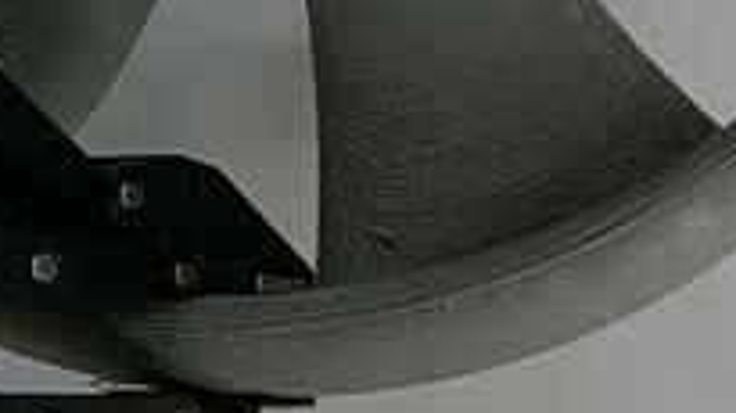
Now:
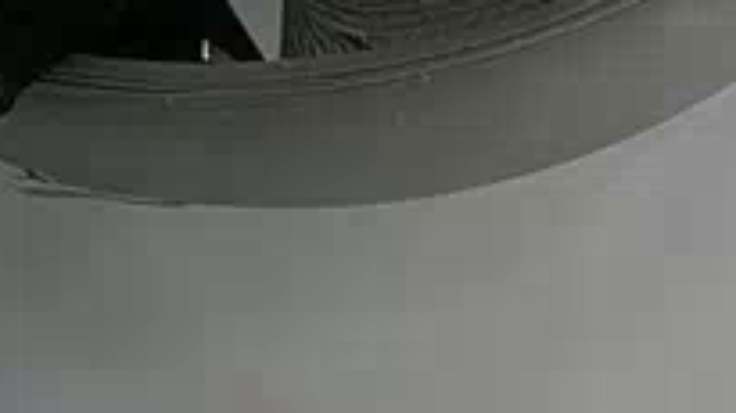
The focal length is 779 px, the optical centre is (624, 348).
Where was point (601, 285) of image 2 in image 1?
out of view
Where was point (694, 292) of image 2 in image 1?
out of view
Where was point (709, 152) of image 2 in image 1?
[629, 332]
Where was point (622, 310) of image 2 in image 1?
out of view
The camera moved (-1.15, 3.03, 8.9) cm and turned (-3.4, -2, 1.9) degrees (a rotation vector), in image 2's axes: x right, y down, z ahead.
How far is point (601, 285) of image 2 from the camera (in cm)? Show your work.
Same point in image 1: out of view, so can't triangulate
Estimated depth: about 21.8 cm
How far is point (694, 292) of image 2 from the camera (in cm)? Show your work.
Same point in image 1: out of view, so can't triangulate
Estimated depth: about 21.7 cm
